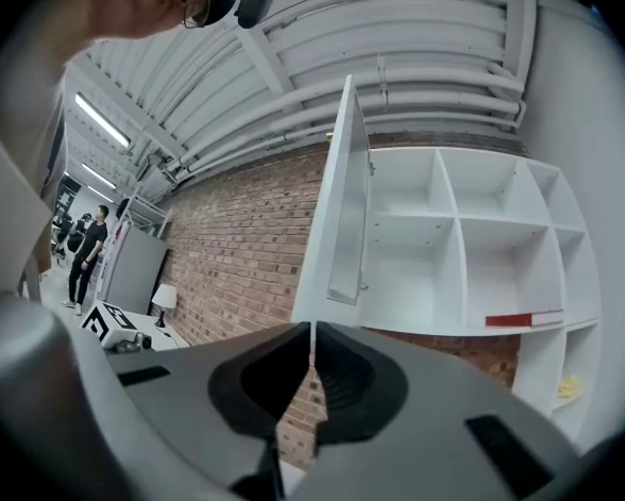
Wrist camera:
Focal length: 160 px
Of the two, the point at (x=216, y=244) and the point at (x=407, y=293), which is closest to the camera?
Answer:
the point at (x=407, y=293)
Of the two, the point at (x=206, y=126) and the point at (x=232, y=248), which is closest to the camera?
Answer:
the point at (x=232, y=248)
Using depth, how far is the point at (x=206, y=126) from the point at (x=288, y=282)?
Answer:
210.4 centimeters
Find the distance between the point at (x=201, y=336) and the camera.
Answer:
92.9 centimeters
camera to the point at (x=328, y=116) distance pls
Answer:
94.7 centimeters
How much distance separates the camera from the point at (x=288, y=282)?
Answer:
84.5 centimeters
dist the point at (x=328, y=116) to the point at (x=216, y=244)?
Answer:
131.8 centimeters
